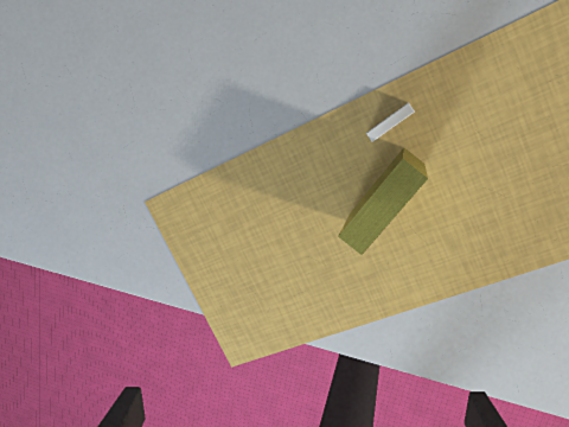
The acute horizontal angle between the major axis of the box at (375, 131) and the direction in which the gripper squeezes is 38 deg.
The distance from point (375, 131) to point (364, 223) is 0.112 m.
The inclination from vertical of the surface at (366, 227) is 90 deg.
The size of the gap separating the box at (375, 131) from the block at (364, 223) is 0.027 m.
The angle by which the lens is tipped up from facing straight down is 22 deg.
